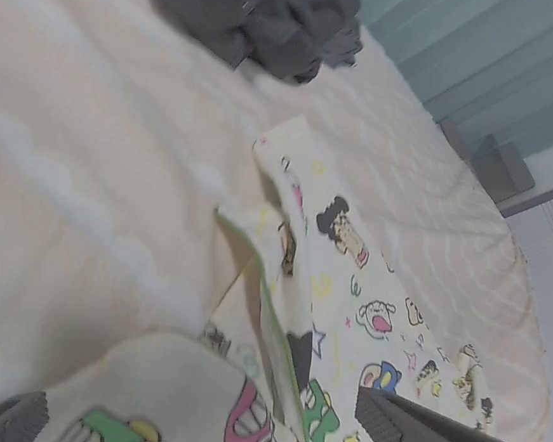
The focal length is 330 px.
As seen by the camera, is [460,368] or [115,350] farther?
[460,368]

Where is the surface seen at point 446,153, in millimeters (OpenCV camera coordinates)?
(555, -217, 1034)

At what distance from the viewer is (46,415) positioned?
79mm

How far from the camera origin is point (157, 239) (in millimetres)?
156

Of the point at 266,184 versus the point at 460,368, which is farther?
the point at 460,368

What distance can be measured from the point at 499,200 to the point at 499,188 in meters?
0.059

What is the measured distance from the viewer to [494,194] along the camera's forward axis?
4.394ft

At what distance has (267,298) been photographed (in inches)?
6.59

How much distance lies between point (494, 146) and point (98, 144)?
1767 millimetres

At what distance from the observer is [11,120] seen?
0.392 ft

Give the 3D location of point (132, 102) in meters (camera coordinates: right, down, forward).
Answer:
(-0.082, -0.072, 0.175)

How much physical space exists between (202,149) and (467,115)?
65.05 inches

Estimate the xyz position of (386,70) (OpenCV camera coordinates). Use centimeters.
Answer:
(32.2, -42.0, 89.5)

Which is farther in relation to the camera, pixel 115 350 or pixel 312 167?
pixel 312 167

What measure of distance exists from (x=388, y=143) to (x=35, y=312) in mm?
547

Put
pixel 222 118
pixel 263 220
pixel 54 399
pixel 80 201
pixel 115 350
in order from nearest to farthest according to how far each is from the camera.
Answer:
pixel 54 399, pixel 115 350, pixel 80 201, pixel 263 220, pixel 222 118

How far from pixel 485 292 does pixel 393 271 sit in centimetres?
44.1

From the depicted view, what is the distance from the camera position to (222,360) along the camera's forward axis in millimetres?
140

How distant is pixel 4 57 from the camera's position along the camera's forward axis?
0.409 feet

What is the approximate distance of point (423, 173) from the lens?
66.3cm

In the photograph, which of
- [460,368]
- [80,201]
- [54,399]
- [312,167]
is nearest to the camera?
[54,399]

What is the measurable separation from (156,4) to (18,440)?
305 mm

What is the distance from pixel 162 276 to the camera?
0.491ft
